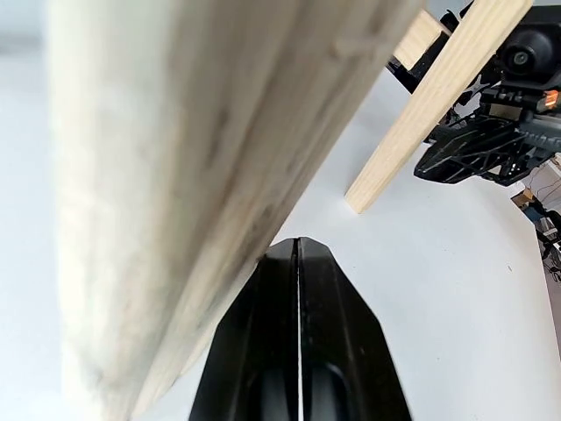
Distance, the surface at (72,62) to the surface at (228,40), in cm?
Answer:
~3.0 centimetres
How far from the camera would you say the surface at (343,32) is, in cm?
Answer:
~5.0 centimetres
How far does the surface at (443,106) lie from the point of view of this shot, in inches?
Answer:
~7.6 inches
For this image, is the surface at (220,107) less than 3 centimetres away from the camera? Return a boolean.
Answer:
false
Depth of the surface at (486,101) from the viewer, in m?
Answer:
~0.234 metres
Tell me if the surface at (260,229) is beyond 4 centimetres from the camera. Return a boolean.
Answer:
true
